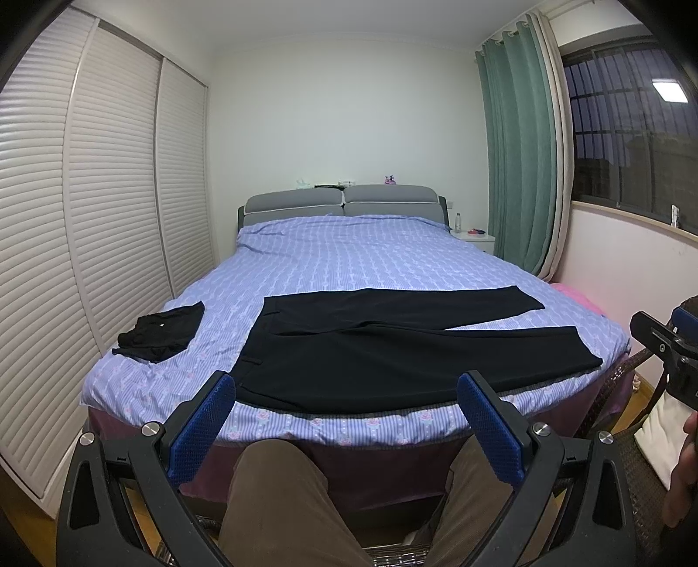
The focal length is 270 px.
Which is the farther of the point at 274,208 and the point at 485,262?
the point at 274,208

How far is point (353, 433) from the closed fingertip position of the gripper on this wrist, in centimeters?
31.6

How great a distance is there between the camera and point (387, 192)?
2.358 meters

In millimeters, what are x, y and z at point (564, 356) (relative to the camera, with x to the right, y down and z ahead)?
(460, 122, 433)

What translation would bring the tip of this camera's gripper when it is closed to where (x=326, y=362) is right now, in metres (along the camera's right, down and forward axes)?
(-0.046, 0.089, 0.387)

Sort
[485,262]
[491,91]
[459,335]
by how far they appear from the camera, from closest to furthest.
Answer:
[459,335], [485,262], [491,91]

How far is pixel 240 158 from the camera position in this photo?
2426 millimetres

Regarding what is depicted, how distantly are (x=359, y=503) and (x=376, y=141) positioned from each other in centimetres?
284.0

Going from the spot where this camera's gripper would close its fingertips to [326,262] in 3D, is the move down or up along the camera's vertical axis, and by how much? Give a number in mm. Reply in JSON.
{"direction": "up", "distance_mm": 214}

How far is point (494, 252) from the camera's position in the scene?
2488mm

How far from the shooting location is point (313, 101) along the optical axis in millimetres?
2245

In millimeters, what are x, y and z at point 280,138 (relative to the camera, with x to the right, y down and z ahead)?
(-717, -1669, 2372)

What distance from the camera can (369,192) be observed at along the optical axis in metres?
2.364

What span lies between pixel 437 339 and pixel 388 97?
9.150ft

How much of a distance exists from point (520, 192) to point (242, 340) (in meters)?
2.469

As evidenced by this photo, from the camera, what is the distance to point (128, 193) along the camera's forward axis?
1.222m

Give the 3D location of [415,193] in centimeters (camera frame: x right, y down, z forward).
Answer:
(61.8, -99.6, 236.5)

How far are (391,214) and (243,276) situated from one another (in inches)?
59.48

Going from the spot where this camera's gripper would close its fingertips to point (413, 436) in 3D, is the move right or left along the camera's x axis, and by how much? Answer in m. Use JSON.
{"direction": "right", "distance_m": 0.102}

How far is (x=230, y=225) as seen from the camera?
2660 mm

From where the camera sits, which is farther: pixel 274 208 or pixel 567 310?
pixel 274 208

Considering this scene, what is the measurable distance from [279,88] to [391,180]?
162.3 centimetres

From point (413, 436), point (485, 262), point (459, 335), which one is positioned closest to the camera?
point (413, 436)

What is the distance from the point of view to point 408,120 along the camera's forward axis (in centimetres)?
232.4

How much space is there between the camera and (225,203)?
8.464 ft

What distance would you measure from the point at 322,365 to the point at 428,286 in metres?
0.601
